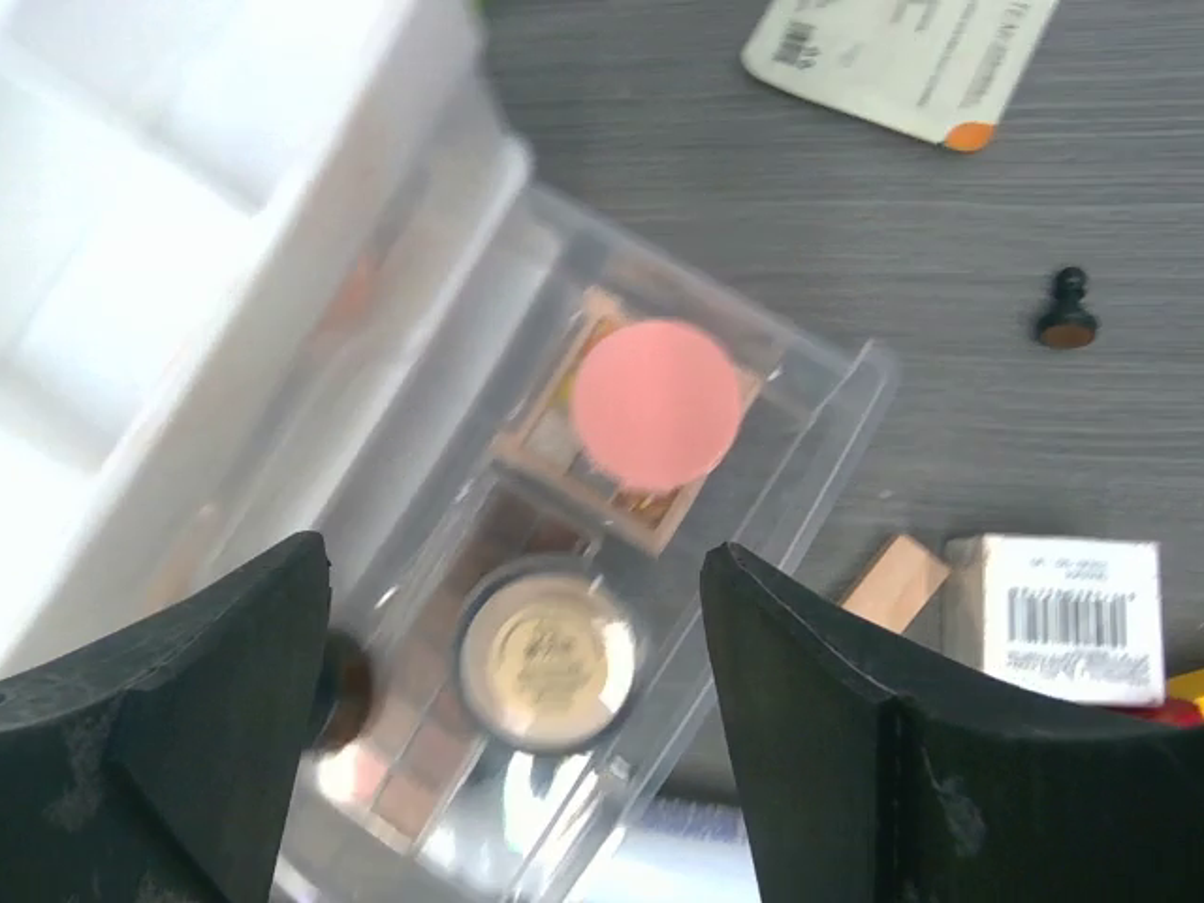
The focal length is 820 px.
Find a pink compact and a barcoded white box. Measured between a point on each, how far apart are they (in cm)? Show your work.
Pink compact: pixel (657, 390), depth ≈ 26.1 cm
Barcoded white box: pixel (1050, 601), depth ≈ 28.3 cm
Difference across the image ≈ 15.9 cm
Depth difference = 28.3 - 26.1 = 2.2 cm
Total distance = sqrt(difference across the image^2 + depth difference^2) = sqrt(15.9^2 + 2.2^2) = 16.1 cm
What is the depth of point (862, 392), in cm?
34.3
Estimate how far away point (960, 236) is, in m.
0.351
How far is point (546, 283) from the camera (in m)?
0.307
